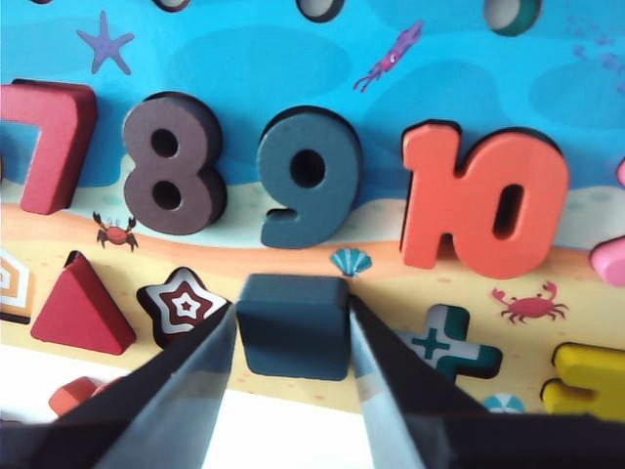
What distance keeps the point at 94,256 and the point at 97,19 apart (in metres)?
0.080

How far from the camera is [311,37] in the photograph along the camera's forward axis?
0.119 meters

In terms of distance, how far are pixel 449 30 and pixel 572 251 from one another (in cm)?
7.1

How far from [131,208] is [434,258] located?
94 millimetres

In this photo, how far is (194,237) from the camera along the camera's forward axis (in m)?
0.151

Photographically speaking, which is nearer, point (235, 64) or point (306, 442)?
point (235, 64)

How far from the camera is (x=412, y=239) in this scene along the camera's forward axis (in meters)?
0.129

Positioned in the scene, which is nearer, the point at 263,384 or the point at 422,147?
the point at 422,147

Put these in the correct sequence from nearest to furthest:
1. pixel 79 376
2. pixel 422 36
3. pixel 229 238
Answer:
1. pixel 422 36
2. pixel 229 238
3. pixel 79 376

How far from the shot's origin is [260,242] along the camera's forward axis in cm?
14.6

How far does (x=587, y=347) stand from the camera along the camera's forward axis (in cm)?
13.8

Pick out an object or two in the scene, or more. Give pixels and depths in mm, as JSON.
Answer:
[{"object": "navy cube", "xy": [294, 327], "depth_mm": 116}, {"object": "star cut-out", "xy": [183, 306], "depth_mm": 169}, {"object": "cross cut-out", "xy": [448, 340], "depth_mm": 152}]

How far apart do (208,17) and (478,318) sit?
0.119 metres

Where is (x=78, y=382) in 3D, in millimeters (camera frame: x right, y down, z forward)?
(-99, 62, 185)

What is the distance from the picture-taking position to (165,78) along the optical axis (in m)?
0.130

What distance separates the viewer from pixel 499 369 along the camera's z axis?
0.149m

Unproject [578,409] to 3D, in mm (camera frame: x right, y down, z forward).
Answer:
(81, 55, 139)

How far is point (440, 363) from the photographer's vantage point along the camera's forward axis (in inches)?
6.10
